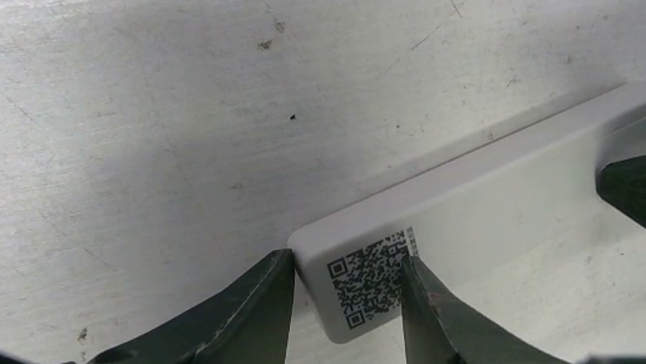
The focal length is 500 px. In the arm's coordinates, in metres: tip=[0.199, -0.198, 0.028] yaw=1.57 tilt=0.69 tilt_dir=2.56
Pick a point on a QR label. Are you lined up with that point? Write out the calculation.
QR label: at (366, 276)
Where the gripper would land if lowered straight down: (345, 264)
Error right in the image ≈ 0.005 m
Error up in the image ≈ -0.003 m
Image right, in the arm's axes = (cos(yaw), sin(yaw)) = (cos(1.57), sin(1.57)) = (0.001, 1.000)
Image up, in the arm's axes = (-sin(yaw), cos(yaw)) = (-1.000, 0.001)
Move = error right × image right + error up × image up = 0.005 × (0.001, 1.000) + (-0.003) × (-1.000, 0.001) = (0.003, 0.005) m
New position = tip + move = (0.199, -0.198) + (0.003, 0.005) = (0.202, -0.193) m
Distance to move = √(0.003² + 0.005²) = 0.006 m
Lined up (within 0.02 m)? 0.006 < 0.02, so yes
